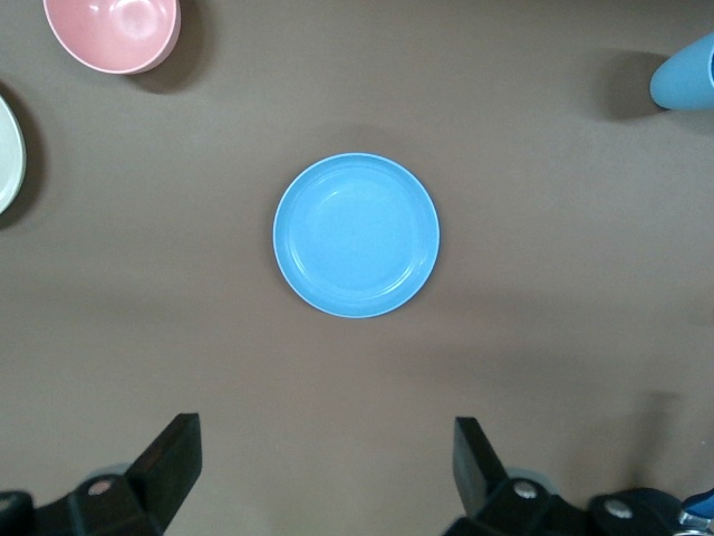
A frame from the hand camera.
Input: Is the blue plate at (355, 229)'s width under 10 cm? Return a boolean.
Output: false
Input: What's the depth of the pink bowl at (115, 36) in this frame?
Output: The depth is 48.0 cm.
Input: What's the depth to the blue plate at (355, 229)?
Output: Around 53.2 cm.
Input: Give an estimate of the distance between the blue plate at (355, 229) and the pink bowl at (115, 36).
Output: roughly 34.7 cm
